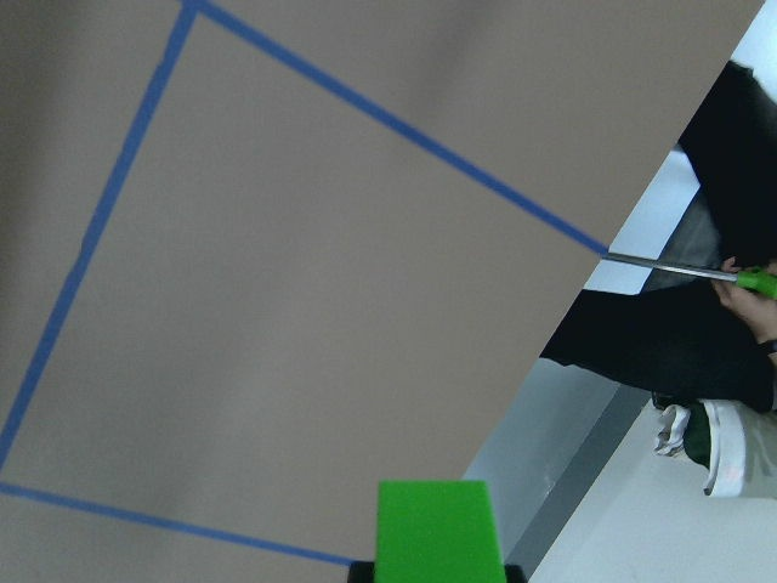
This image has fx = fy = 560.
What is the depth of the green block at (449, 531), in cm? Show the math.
Physical span ≈ 3.0 cm
Edge pixels: (378, 531), (495, 531)
Span in the image = 495 - 378 = 117 px
Distance = focal length × physical span / span in the image = 560 × 3.0 / 117 = 14.4 cm
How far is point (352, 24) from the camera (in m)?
0.398
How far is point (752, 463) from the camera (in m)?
1.046
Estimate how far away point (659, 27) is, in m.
0.462
